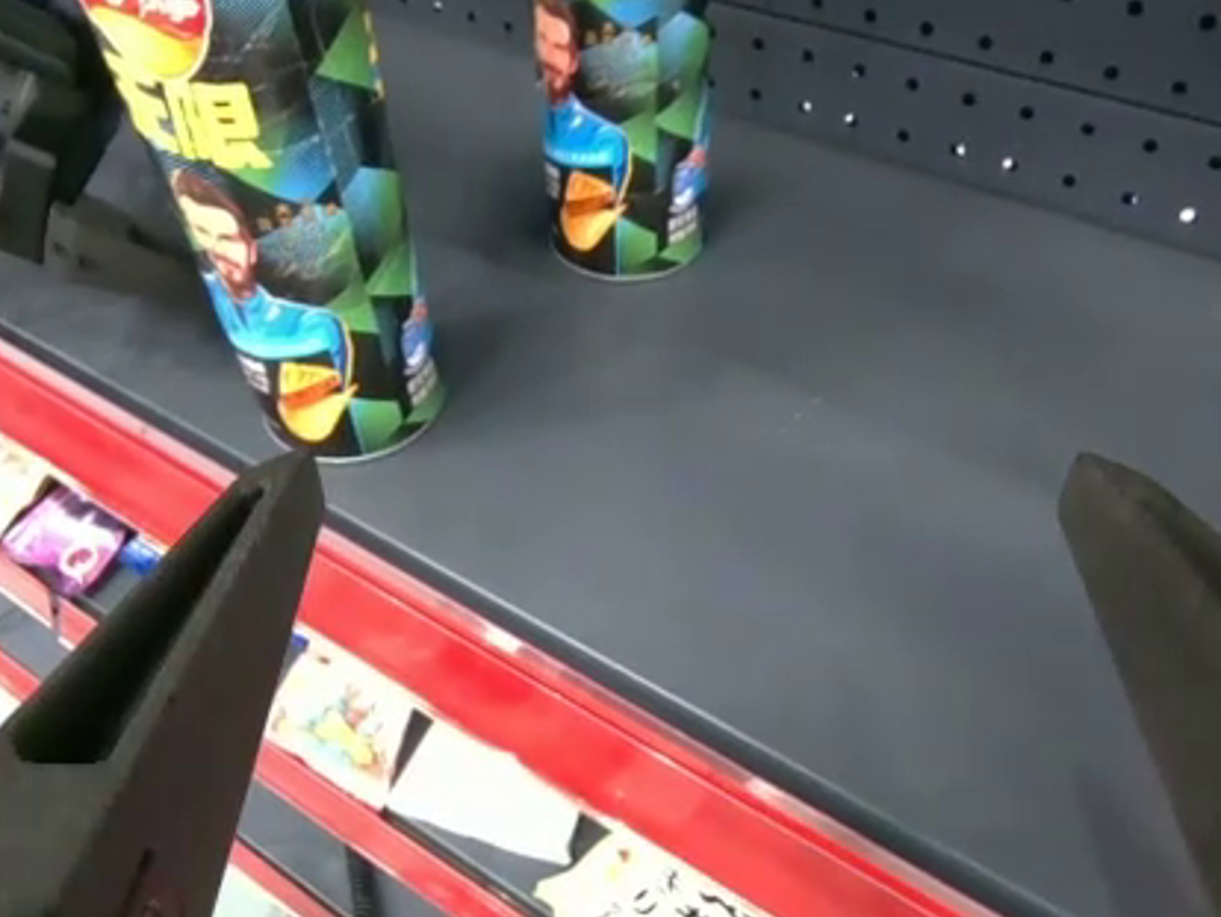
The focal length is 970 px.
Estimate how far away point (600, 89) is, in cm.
32.9
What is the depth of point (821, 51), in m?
0.430
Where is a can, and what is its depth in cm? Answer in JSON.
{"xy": [246, 69], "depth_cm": 22.7}
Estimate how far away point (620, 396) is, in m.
0.352
